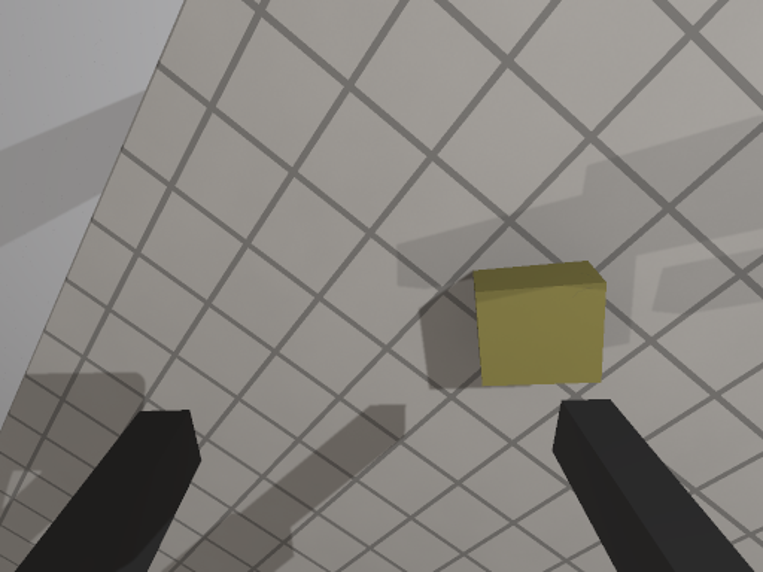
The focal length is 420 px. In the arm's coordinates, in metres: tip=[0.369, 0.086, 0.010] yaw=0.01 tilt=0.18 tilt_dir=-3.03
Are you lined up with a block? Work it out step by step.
Block: at (540, 323)
Where the gripper would land: (403, 312)
Gap right in the picture ≈ 0.046 m
Gap up in the picture ≈ 0.009 m (measured parallel to the ground, though from here the point appears below the landing spot)
Picture right, in the arm's axes = (cos(yaw), sin(yaw)) = (cos(0.01), sin(0.01)) = (1.000, 0.010)
Picture up, in the arm's axes = (-sin(yaw), cos(yaw)) = (-0.010, 1.000)
Move = gap right × picture right + gap up × picture up = 0.046 × (1.000, 0.010) + 0.009 × (-0.010, 1.000) = (0.046, 0.009) m
Goal = tip + move = (0.369, 0.086) + (0.046, 0.009) = (0.415, 0.095) m
Length of the move = √(0.046² + 0.009²) = 0.047 m
Lined up (within 0.02 m)? 0.047 ≥ 0.02, so no
